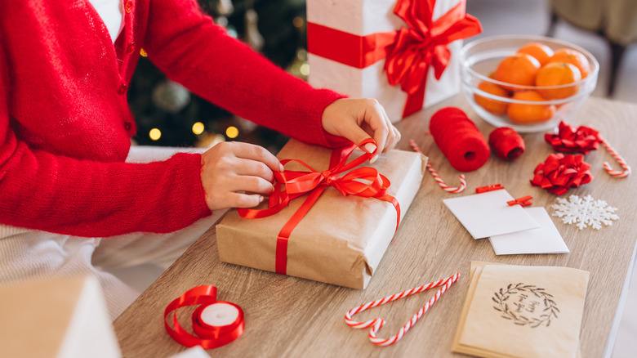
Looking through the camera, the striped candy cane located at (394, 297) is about 103cm away.
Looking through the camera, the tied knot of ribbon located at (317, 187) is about 112cm away.
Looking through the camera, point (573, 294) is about 101cm away.
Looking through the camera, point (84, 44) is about 113cm away.
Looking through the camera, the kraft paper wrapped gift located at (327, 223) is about 106cm away.
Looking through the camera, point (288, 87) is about 126cm away.
